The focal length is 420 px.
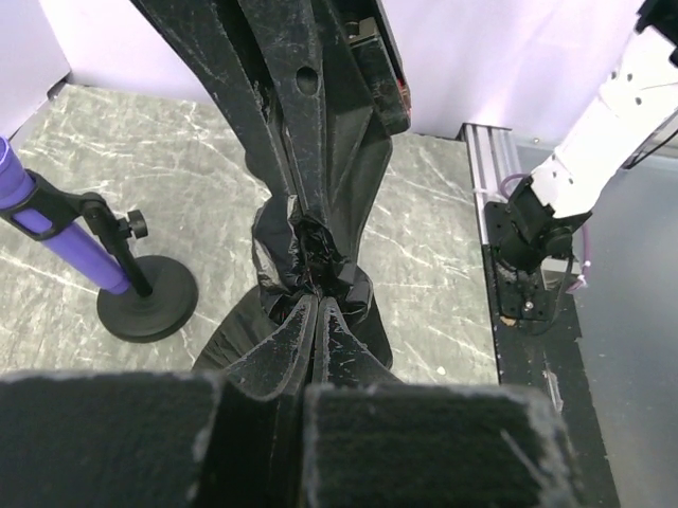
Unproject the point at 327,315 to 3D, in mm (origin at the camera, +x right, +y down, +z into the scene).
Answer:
(-3, 17, 120)

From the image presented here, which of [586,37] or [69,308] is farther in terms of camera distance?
[586,37]

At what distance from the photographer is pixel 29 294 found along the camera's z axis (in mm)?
498

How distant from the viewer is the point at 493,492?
29 millimetres

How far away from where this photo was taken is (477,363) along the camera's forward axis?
52.1 centimetres

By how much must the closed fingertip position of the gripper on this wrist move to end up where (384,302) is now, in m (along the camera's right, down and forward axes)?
(0.067, 0.043, 0.403)

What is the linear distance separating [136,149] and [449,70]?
1.714ft

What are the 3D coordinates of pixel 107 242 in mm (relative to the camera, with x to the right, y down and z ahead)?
(-220, -13, 395)

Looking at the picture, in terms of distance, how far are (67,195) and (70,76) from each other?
54.2cm

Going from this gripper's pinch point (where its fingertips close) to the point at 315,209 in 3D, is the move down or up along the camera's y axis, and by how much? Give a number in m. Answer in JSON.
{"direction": "up", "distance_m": 0.034}

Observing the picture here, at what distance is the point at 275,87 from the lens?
0.132m

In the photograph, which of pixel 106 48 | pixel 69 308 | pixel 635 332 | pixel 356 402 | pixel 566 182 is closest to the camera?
pixel 356 402

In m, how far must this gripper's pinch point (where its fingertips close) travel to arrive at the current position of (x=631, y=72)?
0.368

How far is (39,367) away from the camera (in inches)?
17.92

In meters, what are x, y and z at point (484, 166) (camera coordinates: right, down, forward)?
(0.255, -0.156, 0.716)

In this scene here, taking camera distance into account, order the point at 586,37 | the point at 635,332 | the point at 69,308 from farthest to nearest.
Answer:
the point at 586,37
the point at 635,332
the point at 69,308

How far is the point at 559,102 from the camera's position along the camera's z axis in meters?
0.721

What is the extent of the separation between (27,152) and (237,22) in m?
0.656

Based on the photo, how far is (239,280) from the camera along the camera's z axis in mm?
543

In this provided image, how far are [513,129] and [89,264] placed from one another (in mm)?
729

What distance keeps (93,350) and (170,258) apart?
13.8 cm

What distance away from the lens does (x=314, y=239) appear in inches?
5.79

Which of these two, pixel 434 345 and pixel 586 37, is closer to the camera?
pixel 434 345

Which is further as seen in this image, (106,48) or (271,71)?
(106,48)

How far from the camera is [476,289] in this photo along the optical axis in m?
0.580

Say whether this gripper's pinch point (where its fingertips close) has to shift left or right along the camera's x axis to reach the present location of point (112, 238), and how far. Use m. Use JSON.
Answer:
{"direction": "left", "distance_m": 0.208}

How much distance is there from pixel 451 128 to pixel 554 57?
0.198 metres
